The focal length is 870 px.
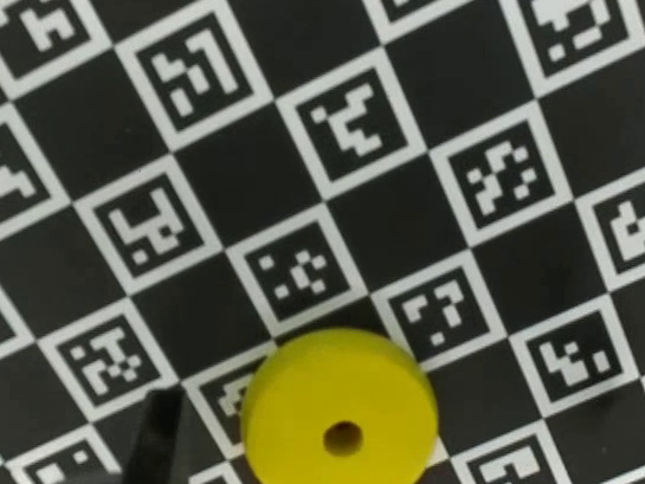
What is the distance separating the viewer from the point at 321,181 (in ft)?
0.505

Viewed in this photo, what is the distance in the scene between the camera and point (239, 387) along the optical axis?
165mm

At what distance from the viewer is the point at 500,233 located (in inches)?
6.30

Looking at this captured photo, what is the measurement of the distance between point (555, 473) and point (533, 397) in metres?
0.019

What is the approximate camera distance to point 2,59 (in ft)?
0.467

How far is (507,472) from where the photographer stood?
17.7cm

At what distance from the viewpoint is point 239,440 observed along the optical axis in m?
0.169

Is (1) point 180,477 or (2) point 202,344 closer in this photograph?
(1) point 180,477

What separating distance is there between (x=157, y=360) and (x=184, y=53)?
57 millimetres

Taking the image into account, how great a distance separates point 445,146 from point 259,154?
0.106ft

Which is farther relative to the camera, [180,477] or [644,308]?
[644,308]

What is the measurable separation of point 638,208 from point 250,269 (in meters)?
0.070

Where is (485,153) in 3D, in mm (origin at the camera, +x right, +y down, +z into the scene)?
(28, -15, 155)

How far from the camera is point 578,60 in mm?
151

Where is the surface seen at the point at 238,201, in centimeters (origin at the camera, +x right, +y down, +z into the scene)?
(-1.5, -0.7, 15.4)

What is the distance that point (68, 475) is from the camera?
0.552ft

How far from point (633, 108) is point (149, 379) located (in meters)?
0.099

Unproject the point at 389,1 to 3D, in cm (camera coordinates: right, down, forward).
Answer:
(1.1, -3.9, 14.6)

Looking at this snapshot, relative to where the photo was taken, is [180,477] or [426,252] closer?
[180,477]

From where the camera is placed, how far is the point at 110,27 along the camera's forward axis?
0.468ft

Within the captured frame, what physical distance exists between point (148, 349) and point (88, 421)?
0.79 inches
